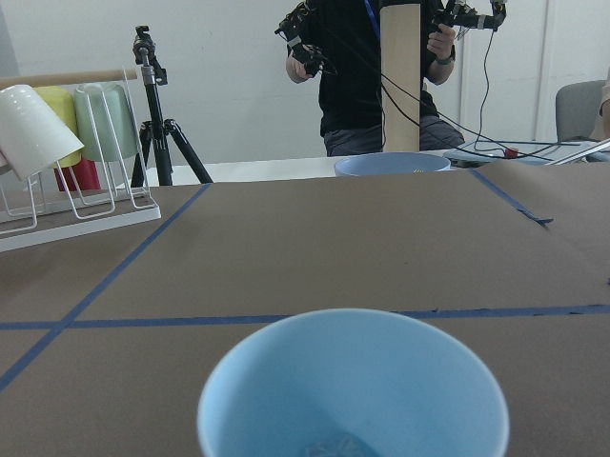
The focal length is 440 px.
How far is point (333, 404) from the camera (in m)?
0.15
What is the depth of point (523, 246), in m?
0.39
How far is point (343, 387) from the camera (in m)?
0.15
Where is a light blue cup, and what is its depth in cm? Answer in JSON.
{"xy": [372, 383], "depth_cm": 14.8}
